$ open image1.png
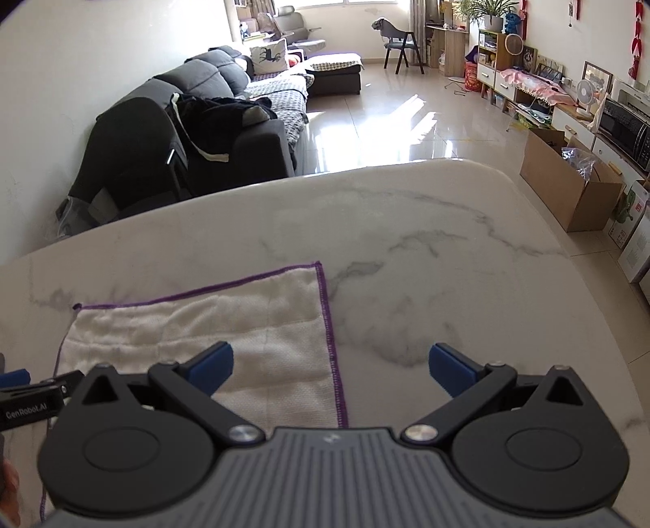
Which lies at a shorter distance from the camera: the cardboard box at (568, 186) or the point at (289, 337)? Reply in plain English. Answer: The point at (289, 337) is closest.
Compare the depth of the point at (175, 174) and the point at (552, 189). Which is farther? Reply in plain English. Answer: The point at (552, 189) is further.
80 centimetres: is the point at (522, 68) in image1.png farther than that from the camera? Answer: yes
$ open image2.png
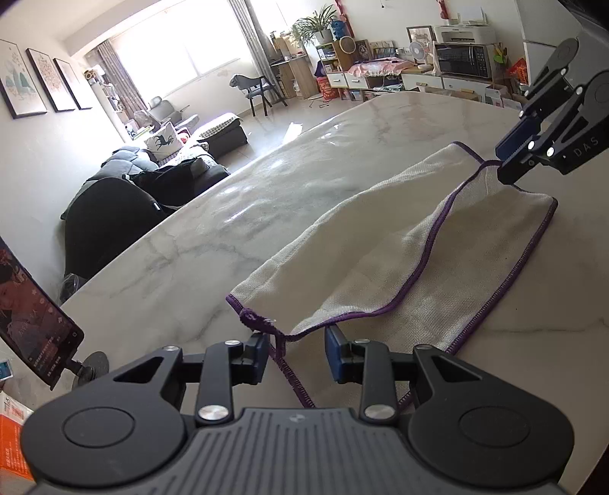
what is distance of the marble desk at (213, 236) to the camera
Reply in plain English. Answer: Its depth is about 35.7 centimetres.
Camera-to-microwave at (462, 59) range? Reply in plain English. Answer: The microwave at (462, 59) sits about 139.6 centimetres away.
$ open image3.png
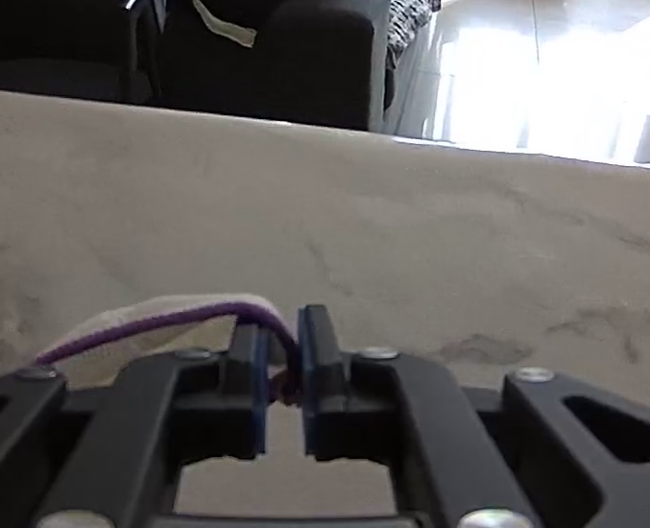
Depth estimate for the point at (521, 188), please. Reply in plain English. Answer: Roughly 39.0 centimetres.
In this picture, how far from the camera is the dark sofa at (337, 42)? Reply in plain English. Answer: The depth is 109.3 centimetres.
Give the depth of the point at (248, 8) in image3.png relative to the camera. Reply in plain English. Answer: Somewhere near 111.4 centimetres.
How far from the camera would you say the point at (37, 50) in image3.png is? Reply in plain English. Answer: The depth is 106.0 centimetres.
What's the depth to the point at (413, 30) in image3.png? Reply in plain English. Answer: Looks like 155.1 centimetres.
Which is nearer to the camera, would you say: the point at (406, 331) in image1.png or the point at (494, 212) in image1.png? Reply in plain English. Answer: It looks like the point at (406, 331) in image1.png is nearer.
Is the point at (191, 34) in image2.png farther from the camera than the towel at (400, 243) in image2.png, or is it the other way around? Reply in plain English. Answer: The point at (191, 34) in image2.png, I'd say.
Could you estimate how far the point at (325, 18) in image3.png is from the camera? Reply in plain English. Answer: Approximately 108.1 centimetres.
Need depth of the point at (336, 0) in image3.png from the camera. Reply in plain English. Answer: It's roughly 110.5 centimetres from the lens.
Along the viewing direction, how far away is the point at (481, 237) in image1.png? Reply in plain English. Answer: Estimated at 26.3 centimetres.
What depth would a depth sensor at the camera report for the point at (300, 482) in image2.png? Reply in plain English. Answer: About 3.9 centimetres from the camera.
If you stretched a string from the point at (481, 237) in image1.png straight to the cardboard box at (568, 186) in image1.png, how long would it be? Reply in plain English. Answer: I get 143.8 centimetres.
